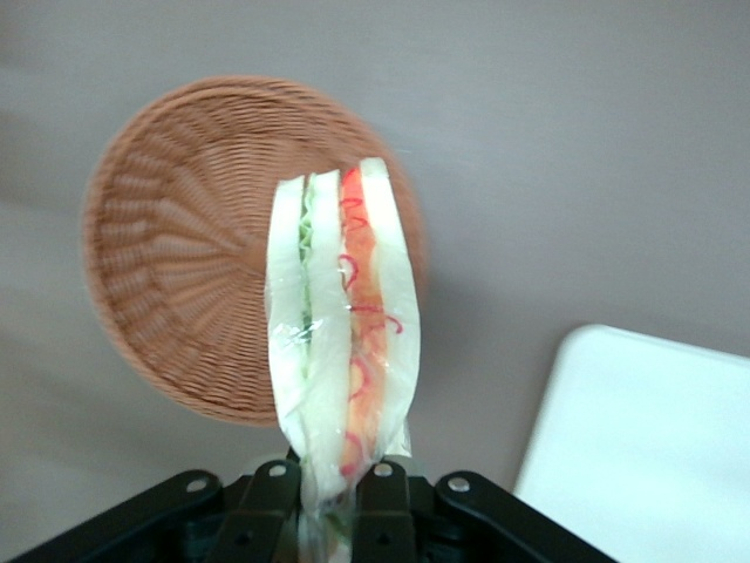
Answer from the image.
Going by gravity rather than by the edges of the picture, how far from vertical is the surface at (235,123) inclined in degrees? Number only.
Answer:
28
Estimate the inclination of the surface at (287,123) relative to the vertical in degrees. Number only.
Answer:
29
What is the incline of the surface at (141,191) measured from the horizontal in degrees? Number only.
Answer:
59
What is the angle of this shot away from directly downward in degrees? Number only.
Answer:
11
